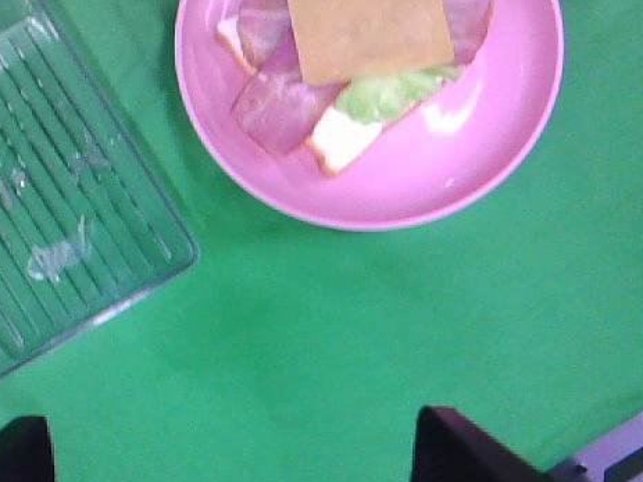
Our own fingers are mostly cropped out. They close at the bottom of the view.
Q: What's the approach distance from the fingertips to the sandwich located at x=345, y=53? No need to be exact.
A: Approx. 29 centimeters
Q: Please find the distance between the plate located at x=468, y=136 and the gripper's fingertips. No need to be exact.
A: Approx. 33 centimeters
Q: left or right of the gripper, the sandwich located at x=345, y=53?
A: Right
